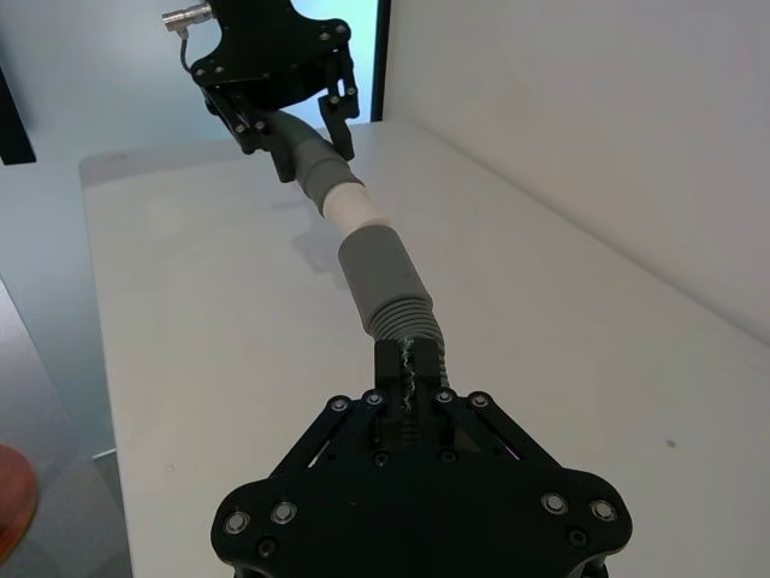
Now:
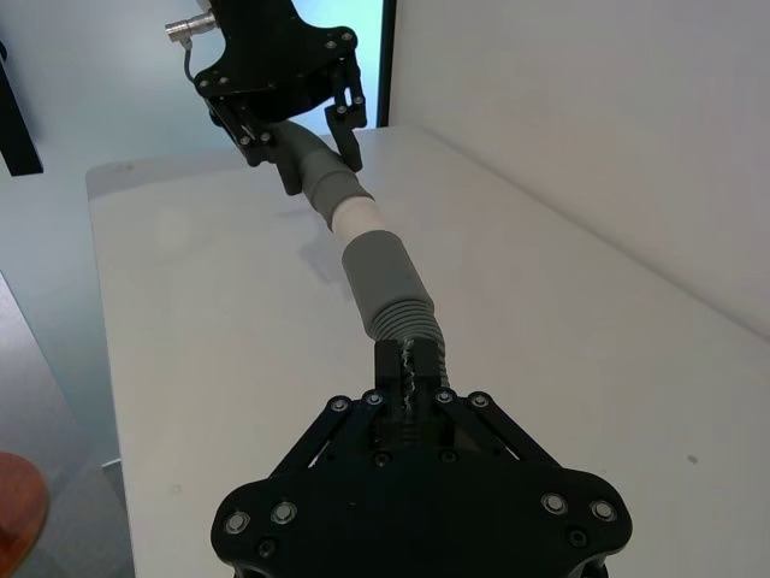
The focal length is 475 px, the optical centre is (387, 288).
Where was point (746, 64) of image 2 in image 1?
[729, 63]
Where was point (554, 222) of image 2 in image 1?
[543, 216]
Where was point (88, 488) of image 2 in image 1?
[79, 479]
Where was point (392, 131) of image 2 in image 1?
[387, 125]
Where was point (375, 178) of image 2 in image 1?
[369, 172]
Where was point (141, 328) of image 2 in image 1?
[135, 314]
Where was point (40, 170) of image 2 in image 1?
[32, 159]
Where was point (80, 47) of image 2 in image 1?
[73, 36]
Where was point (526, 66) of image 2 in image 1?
[518, 63]
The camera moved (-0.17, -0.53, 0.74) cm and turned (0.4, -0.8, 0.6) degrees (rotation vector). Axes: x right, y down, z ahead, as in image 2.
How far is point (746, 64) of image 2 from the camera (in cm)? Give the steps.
Match in image 1: (729, 63)
Lens distortion: small
With the camera's turn undone = (729, 63) rotated by (-0.4, 0.8, -0.6) degrees = (736, 61)
Parallax in x = 736 − 746 = -10 px
Pixels from centre = 736 − 387 = 349 px
Depth = (focal length × move right − pixels from centre × move ahead) / parallax = (475 × (-0.17) − 349 × 0.74) / (-10) = (-80.75 − 258.26) / (-10) = -339.01 / (-10) = 33.9 cm
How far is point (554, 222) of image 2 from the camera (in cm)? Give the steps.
Match in image 1: (543, 216)
Lens distortion: small
With the camera's turn undone = (543, 216) rotated by (-0.4, 0.8, -0.6) degrees = (549, 217)
Parallax in x = 549 − 554 = -5 px, too small to triangulate
Estimated depth ≈ 50.2 cm
